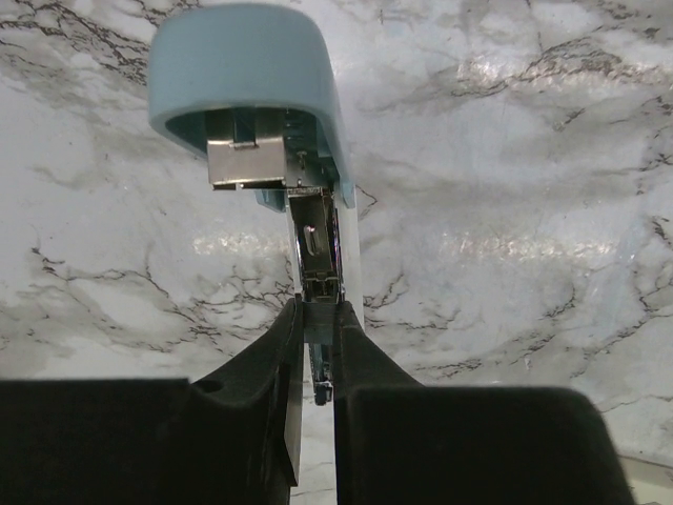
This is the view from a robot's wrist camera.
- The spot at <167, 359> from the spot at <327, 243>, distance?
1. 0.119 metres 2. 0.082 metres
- 1
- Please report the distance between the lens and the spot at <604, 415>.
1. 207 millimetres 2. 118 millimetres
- 1
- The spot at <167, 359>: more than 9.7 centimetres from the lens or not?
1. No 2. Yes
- 2
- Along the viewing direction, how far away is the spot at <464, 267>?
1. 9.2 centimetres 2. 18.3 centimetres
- 2
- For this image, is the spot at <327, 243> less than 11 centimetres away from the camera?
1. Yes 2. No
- 2
